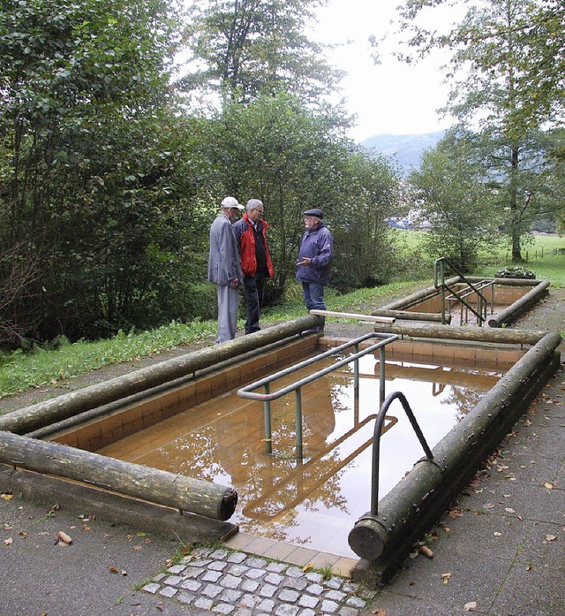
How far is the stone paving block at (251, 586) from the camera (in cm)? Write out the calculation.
Endpoints: (242, 583), (257, 588)
Physical size ~ 7.5 cm
Size in the image = sqrt((257 - 242)**2 + (588 - 583)**2) = 16 px
Focal length ~ 610 px
Distance = focal length * physical size / size in the image = 610 * 7.5 / 16 = 285.9 cm
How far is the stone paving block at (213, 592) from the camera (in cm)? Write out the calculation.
Endpoints: (201, 588), (219, 595)
Physical size ~ 8.7 cm
Size in the image = sqrt((219 - 201)**2 + (595 - 588)**2) = 19 px
Distance = focal length * physical size / size in the image = 610 * 8.7 / 19 = 279.3 cm
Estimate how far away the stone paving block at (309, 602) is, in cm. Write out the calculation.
Endpoints: (299, 599), (317, 603)
Physical size ~ 8.3 cm
Size in the image = sqrt((317 - 299)**2 + (603 - 599)**2) = 18 px
Distance = focal length * physical size / size in the image = 610 * 8.3 / 18 = 281.3 cm
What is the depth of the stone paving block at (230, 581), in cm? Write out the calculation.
Endpoints: (222, 579), (239, 584)
Physical size ~ 8.8 cm
Size in the image = sqrt((239 - 222)**2 + (584 - 579)**2) = 18 px
Distance = focal length * physical size / size in the image = 610 * 8.8 / 18 = 298.2 cm
